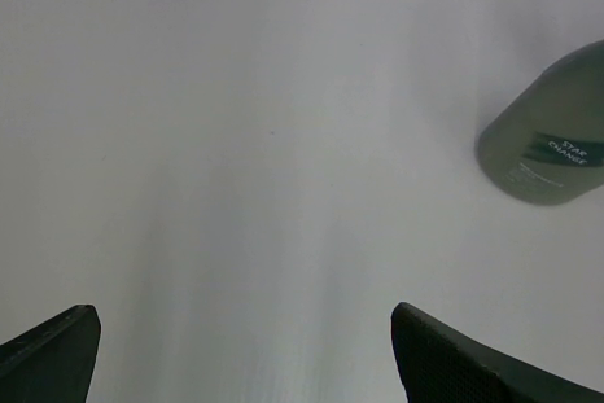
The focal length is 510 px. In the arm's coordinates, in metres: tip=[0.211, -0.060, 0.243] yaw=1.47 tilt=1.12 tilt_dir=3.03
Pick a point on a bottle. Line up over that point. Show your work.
Bottle: pixel (572, 134)
Where the gripper would land: (238, 355)
Gap right in the image ≈ 0.203 m
Gap up in the image ≈ 0.127 m
Image right, in the arm's axes = (cos(yaw), sin(yaw)) = (cos(1.47), sin(1.47)) = (0.101, 0.995)
Image up, in the arm's axes = (-sin(yaw), cos(yaw)) = (-0.995, 0.101)
Move = gap right × image right + gap up × image up = 0.203 × (0.101, 0.995) + 0.127 × (-0.995, 0.101) = (-0.106, 0.215) m
Target = tip + move = (0.211, -0.060) + (-0.106, 0.215) = (0.105, 0.155) m
Length of the move = √((-0.106)² + 0.215²) = 0.240 m
Lined up before moving (within 0.02 m)? 0.240 ≥ 0.02, so no
